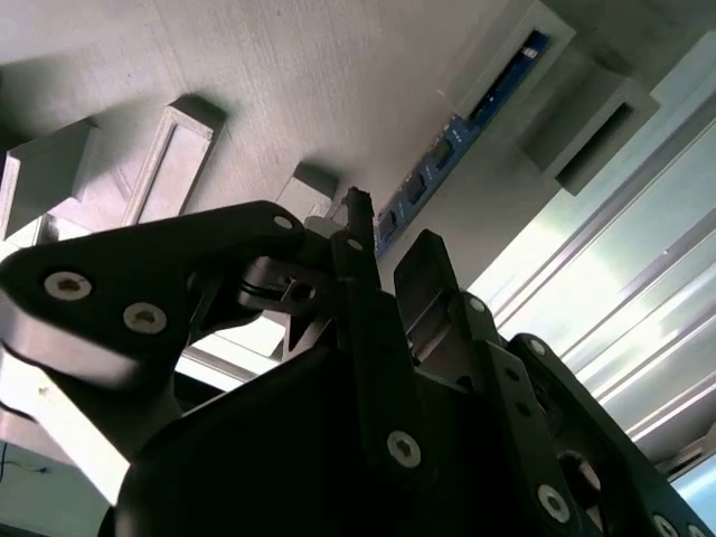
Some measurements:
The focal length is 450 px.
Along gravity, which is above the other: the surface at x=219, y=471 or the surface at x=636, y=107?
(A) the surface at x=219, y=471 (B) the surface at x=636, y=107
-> (A)
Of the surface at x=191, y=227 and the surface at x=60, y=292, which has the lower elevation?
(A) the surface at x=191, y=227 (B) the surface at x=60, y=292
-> (A)
